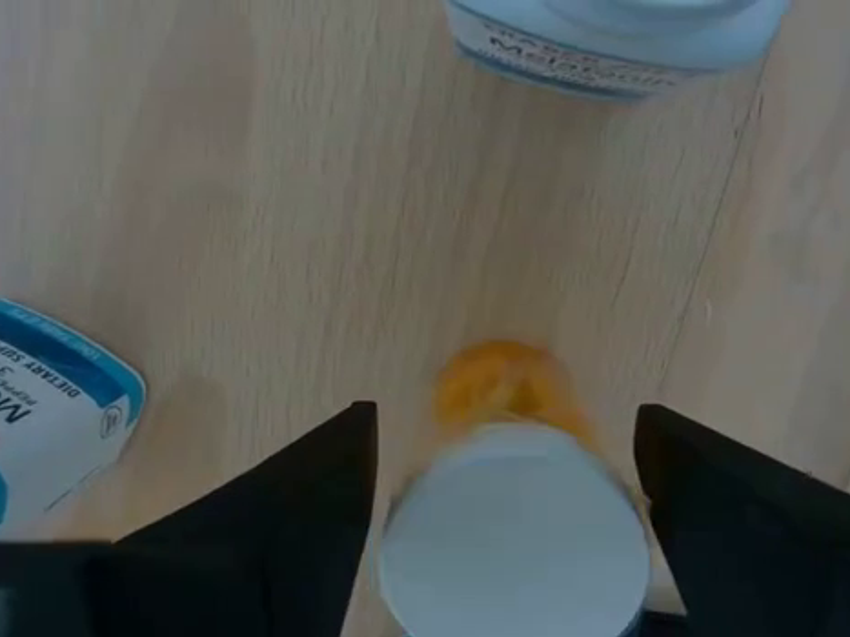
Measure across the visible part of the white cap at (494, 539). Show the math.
Physical size ≈ 4.1 cm
Endpoints: (383, 539), (645, 539)
Size in pixels = 645 - 383 = 262 px
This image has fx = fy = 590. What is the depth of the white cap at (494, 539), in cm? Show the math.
Distance from the camera = focal length * physical size / size in pixels = 590 * 4.1 / 262 = 9.2 cm
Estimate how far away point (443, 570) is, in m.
0.09
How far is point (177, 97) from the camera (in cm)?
13.9
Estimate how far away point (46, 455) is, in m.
0.13
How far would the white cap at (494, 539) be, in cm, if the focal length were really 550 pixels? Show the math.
Distance from the camera = focal length * physical size / size in pixels = 550 * 4.1 / 262 = 8.6 cm
